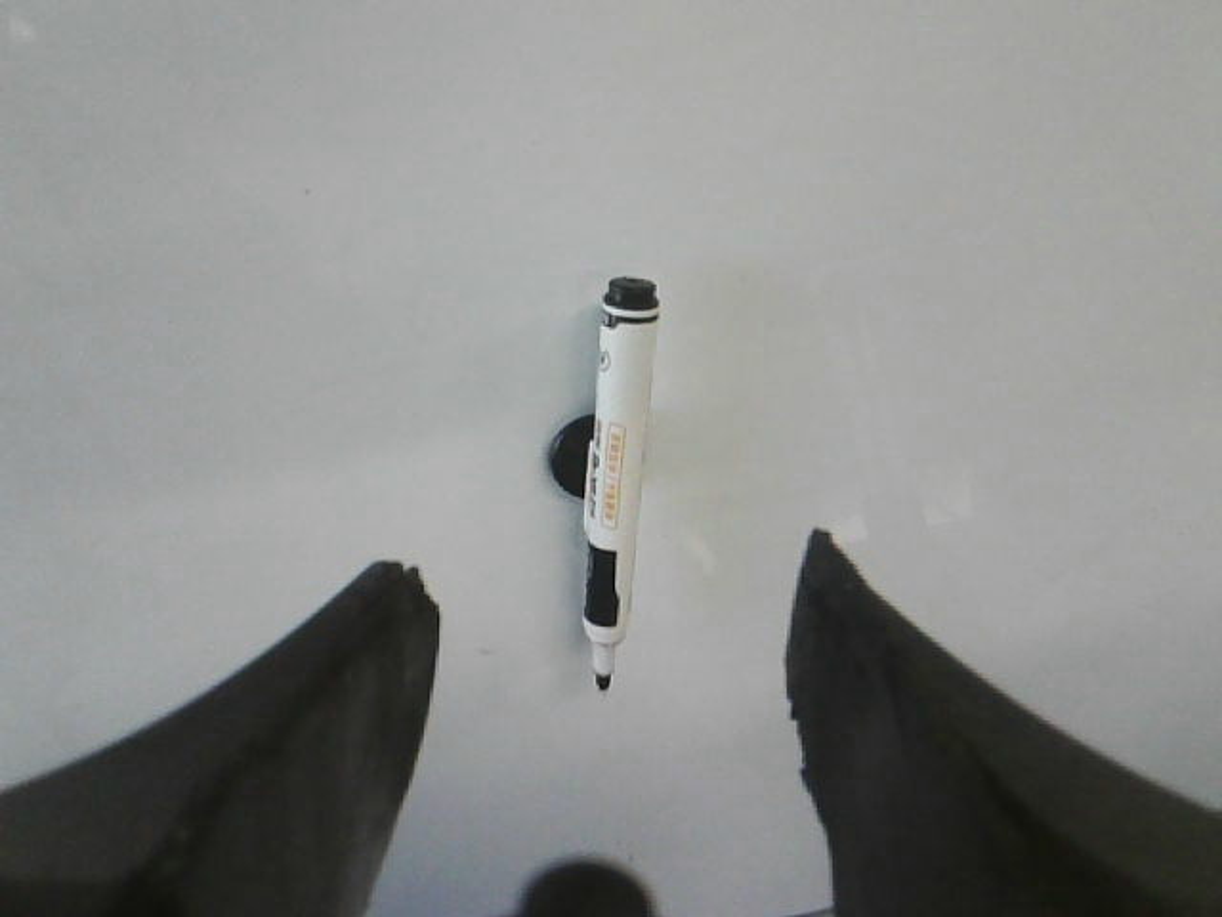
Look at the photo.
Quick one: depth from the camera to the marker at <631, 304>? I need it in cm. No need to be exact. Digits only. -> 25
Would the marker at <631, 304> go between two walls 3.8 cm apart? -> yes
